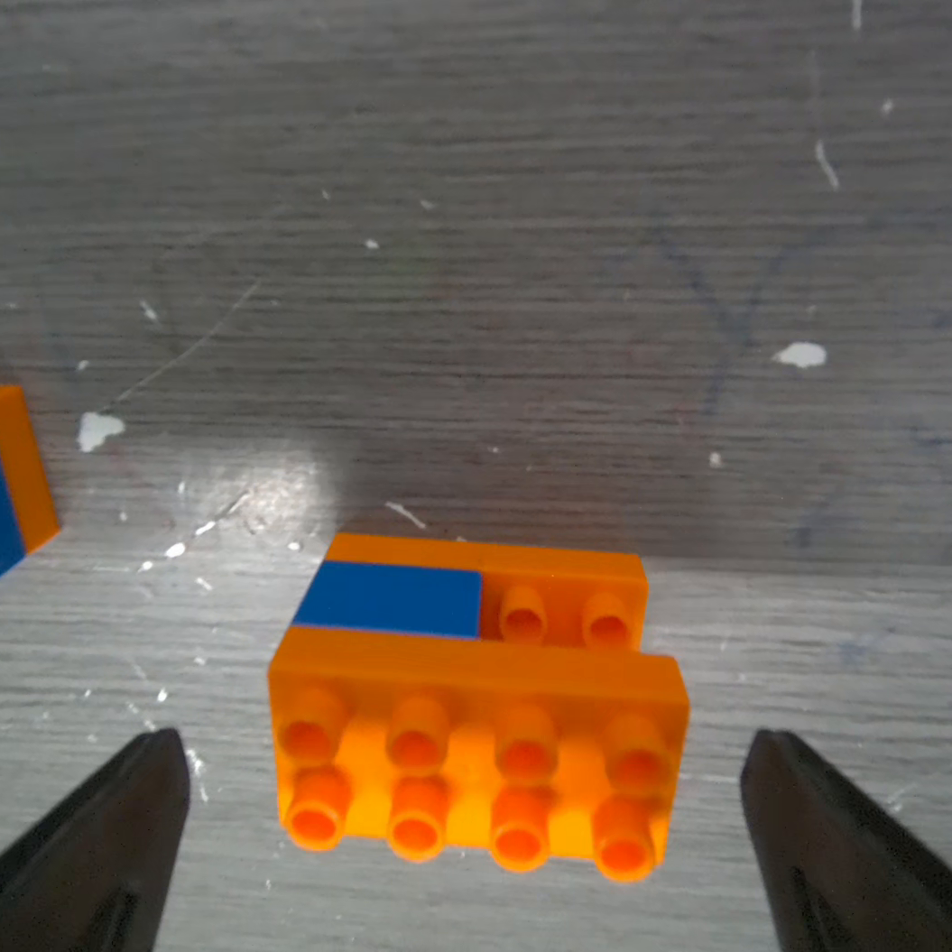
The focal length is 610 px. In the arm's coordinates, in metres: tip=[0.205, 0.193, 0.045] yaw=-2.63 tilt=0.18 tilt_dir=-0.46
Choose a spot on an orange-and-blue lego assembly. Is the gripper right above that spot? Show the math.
Orange-and-blue lego assembly: pixel (504, 739)
Going straight down, the gripper lands at: (488, 759)
Error right in the image ≈ 0.003 m
Error up in the image ≈ 0.011 m
Image right, in the arm's axes = (cos(yaw), sin(yaw)) = (cos(-2.63), sin(-2.63)) = (-0.872, -0.490)
Image up, in the arm's axes = (-sin(yaw), cos(yaw)) = (0.490, -0.872)
Move = error right · image right + error up · image up = 0.003 · (-0.872, -0.490) + 0.011 · (0.490, -0.872) = (0.003, -0.011) m
Goal = tip + move = (0.205, 0.193) + (0.003, -0.011) = (0.208, 0.182) m
Length of the move = √(0.003² + (-0.011)²) = 0.011 m
Lined up (within 0.02 m)? 0.011 < 0.02, so yes
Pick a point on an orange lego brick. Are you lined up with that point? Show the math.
Orange lego brick: pixel (559, 596)
Going straight down, the gripper lands at: (488, 759)
Error right in the image ≈ 0.010 m
Error up in the image ≈ 0.014 m
Image right, in the arm's axes = (cos(yaw), sin(yaw)) = (cos(-2.63), sin(-2.63)) = (-0.872, -0.490)
Image up, in the arm's axes = (-sin(yaw), cos(yaw)) = (0.490, -0.872)
Move = error right · image right + error up · image up = 0.010 · (-0.872, -0.490) + 0.014 · (0.490, -0.872) = (-0.002, -0.017) m
Goal = tip + move = (0.205, 0.193) + (-0.002, -0.017) = (0.203, 0.176) m
Length of the move = √((-0.002)² + (-0.017)²) = 0.017 m
Lined up (within 0.02 m)? 0.017 < 0.02, so yes
